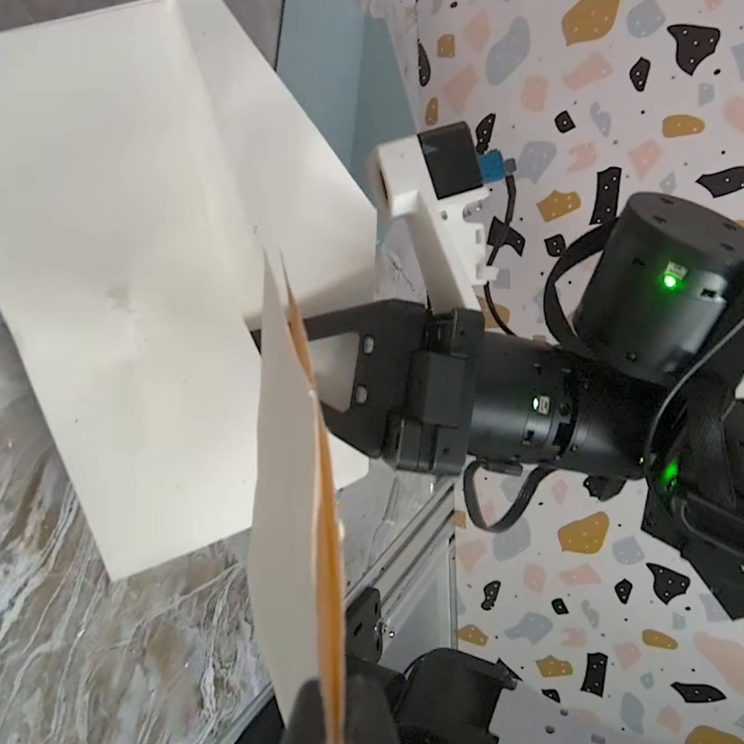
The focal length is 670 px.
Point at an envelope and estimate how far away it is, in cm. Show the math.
Position in the image: (135, 161)
Opposite edges: (5, 319), (348, 176)
Span in the image = √((348 - 5)² + (319 - 176)²) = 372 px
Real span ≈ 15.5 cm
Distance from the camera = focal length × real span / span in the image = 670 × 15.5 / 372 = 27.9 cm
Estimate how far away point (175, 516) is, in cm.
31.5
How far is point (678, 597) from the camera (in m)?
0.70
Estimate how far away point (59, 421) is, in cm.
29.3
